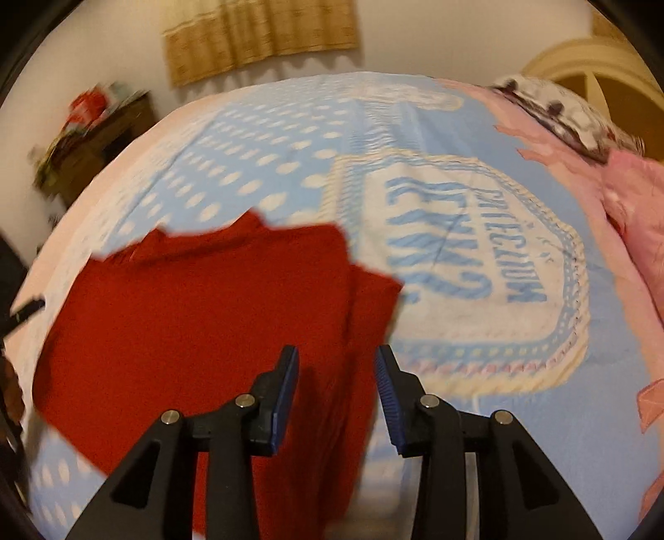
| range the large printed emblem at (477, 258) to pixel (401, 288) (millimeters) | 89 |
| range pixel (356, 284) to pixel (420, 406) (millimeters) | 129 |
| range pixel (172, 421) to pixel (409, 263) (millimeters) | 203 |
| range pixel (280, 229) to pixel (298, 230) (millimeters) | 18 |
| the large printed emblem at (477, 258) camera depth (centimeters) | 21.0 |
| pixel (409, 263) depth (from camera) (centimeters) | 21.4 |
